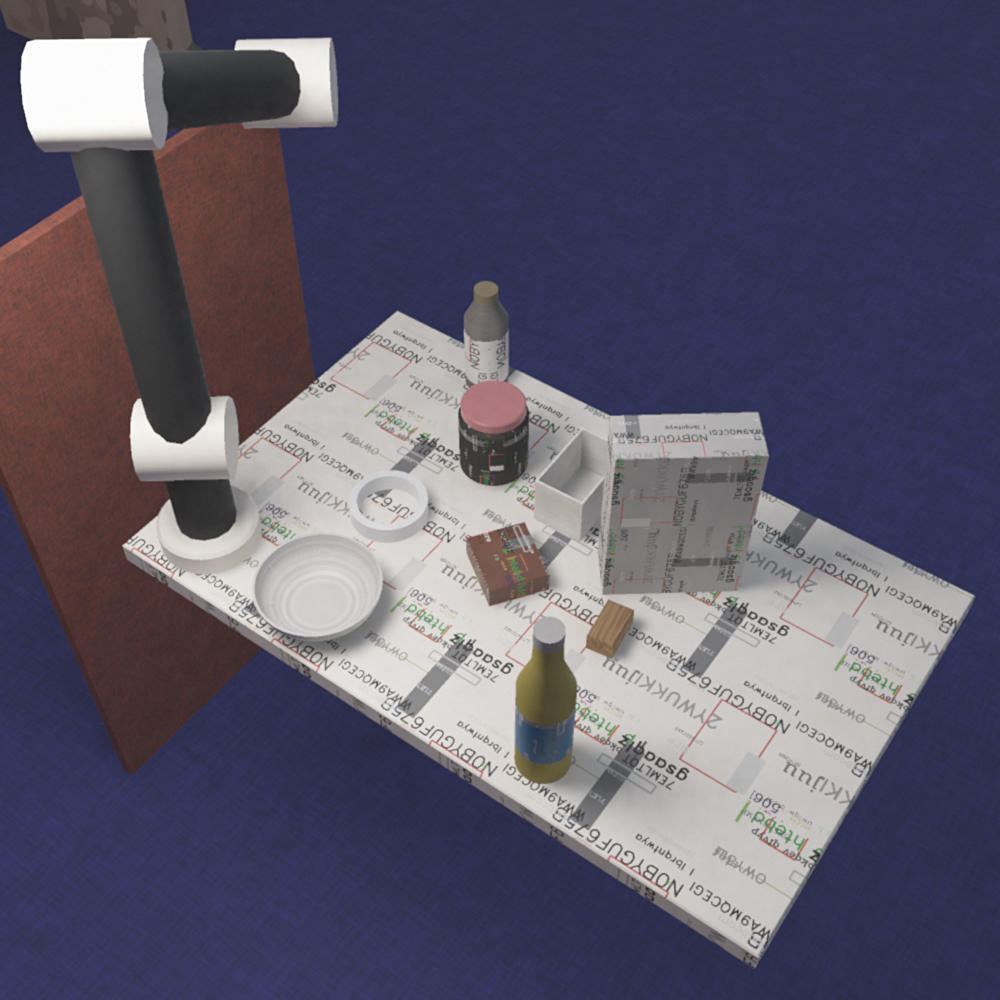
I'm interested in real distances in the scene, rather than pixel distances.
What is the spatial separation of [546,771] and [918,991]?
963 mm

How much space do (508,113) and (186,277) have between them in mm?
1946

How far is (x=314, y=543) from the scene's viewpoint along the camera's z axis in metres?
1.52

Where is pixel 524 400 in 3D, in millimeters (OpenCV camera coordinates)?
(29, -119, 1563)

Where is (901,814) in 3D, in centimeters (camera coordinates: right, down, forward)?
(65.7, 51.5, 214.1)

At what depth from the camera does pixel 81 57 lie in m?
1.08

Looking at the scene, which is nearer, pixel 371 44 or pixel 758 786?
pixel 758 786

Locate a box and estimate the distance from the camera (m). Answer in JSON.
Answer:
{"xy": [679, 501], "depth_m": 1.387}

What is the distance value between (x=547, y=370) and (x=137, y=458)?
153.6 cm

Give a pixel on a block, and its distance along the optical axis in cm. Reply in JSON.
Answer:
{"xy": [609, 629], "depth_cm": 144.2}

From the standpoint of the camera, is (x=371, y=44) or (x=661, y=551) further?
(x=371, y=44)

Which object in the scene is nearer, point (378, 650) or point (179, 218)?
point (378, 650)

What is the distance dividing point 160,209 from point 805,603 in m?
0.82

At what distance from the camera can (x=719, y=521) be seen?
1.41 meters

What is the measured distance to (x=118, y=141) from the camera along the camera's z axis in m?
1.11

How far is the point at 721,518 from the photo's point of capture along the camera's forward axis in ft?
4.63

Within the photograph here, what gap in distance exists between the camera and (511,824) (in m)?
2.13

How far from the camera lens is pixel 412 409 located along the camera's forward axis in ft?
5.59

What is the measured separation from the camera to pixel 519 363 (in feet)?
9.34
